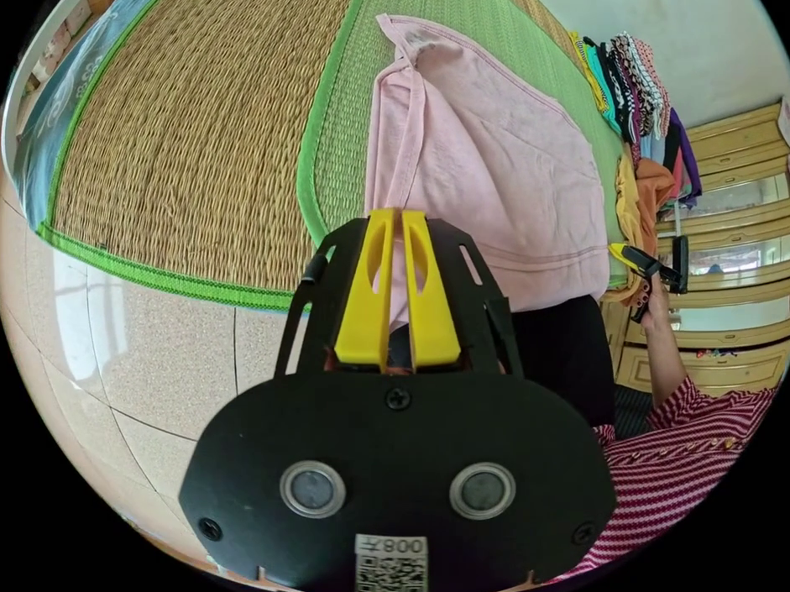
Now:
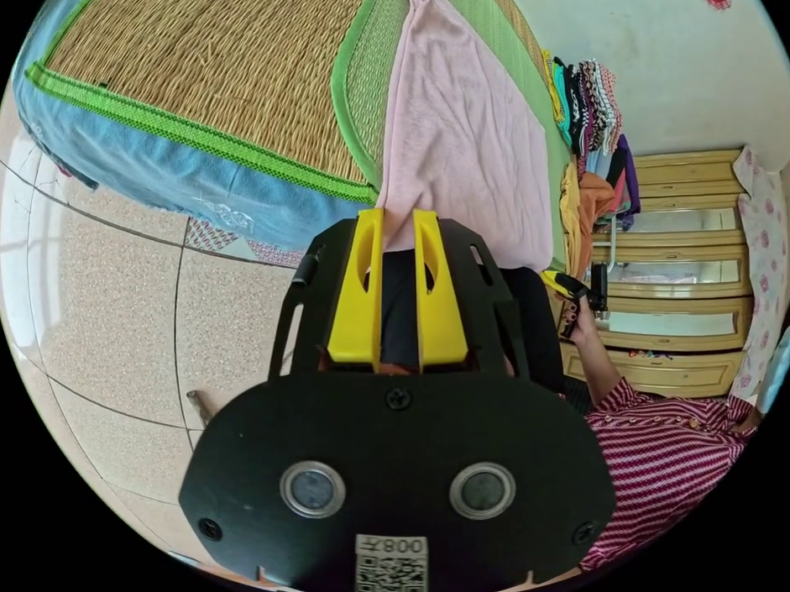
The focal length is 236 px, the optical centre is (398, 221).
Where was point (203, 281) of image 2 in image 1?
[258, 326]
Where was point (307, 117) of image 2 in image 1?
[278, 239]
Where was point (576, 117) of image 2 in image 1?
[620, 103]
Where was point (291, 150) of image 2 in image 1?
[268, 280]
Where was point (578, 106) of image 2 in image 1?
[620, 89]
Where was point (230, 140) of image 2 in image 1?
[212, 285]
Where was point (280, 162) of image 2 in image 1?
[260, 295]
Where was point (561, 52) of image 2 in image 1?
[589, 30]
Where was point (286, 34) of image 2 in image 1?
[240, 149]
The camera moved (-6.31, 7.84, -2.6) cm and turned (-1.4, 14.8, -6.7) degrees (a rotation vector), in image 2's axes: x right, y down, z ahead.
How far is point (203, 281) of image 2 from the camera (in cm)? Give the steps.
Match in image 1: (258, 326)
Lens distortion: too large to triangulate
Depth ~ 50.1 cm
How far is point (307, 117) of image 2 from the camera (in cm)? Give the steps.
Match in image 1: (278, 239)
Lens distortion: too large to triangulate
Depth ~ 16.5 cm
